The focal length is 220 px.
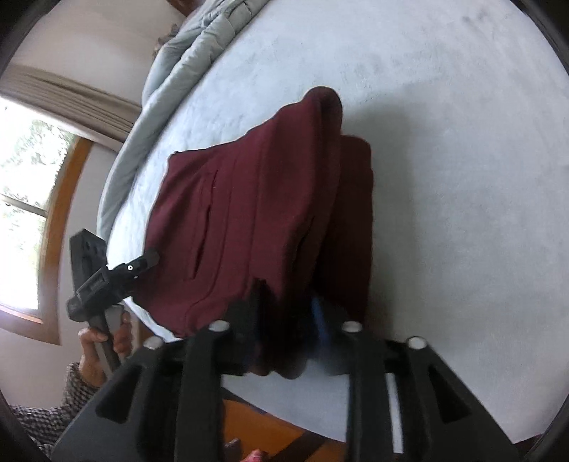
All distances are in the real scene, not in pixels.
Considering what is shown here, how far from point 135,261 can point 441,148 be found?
33.4cm

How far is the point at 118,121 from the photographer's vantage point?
1020mm

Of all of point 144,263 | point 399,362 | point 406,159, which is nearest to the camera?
point 399,362

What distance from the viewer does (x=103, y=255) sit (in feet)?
0.814

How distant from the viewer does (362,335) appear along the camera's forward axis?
0.071m

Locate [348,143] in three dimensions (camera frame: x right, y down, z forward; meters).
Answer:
(0.055, -0.077, 0.171)

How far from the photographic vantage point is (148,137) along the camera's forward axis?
2.218 feet

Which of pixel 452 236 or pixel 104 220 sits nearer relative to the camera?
pixel 452 236

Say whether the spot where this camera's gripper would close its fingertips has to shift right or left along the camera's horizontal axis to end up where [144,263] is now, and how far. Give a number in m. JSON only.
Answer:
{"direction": "left", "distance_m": 0.168}

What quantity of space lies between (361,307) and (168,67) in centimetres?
124.2

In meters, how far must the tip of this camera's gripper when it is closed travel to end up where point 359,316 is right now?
0.056

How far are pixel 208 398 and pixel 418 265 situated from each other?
14.4 centimetres

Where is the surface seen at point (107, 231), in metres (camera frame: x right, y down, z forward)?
(-0.773, -0.006, 0.716)

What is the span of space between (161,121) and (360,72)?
785 mm

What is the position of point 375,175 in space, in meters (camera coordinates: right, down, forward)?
(0.074, -0.048, 0.164)

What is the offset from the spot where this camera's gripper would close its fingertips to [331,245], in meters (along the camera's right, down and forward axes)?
(0.031, -0.029, 0.015)

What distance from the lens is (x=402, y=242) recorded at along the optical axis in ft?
0.460

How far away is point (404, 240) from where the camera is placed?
5.50 inches

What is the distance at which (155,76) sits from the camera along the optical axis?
75.5 cm

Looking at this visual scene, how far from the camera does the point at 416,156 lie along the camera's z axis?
0.144 meters

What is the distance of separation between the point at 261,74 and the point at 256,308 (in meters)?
0.456

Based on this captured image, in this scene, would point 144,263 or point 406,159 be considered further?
point 144,263

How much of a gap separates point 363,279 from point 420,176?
3.53 inches

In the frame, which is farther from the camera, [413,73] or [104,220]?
[104,220]

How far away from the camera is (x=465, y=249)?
0.358 feet

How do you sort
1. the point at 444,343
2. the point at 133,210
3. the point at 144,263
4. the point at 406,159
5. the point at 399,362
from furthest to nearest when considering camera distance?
1. the point at 133,210
2. the point at 144,263
3. the point at 406,159
4. the point at 444,343
5. the point at 399,362

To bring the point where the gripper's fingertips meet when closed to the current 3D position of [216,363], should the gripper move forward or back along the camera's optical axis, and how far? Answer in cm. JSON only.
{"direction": "back", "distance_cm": 7.0}
